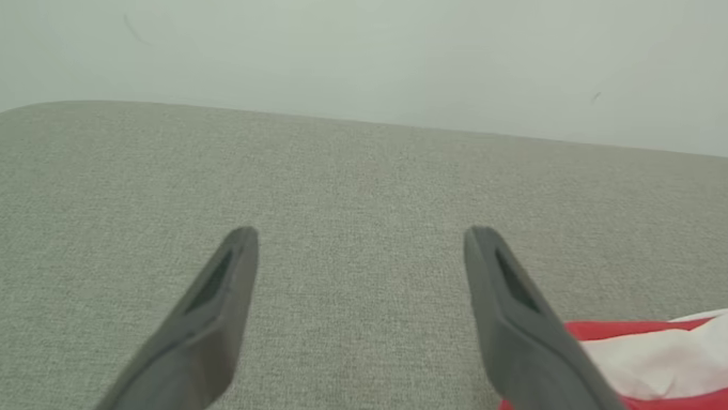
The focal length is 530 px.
1. Tell me how far into the scene the spot at 175,114 sits, measured from the camera. Answer in cm. Format: JSON
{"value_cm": 45.6}
2. What's the z-distance of the spot at 319,337 from the camera (cm)? Format: JSON
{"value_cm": 25.4}
3. The spot at 353,401 — depth (cm)? Format: JSON
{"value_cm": 23.1}
4. Which lies at the greater depth: the spot at 86,172 or the spot at 120,263? Format: JSON
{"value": "spot at 86,172"}
5. which is nearer, the spot at 564,365 or the spot at 626,340
Format: JSON
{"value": "spot at 564,365"}
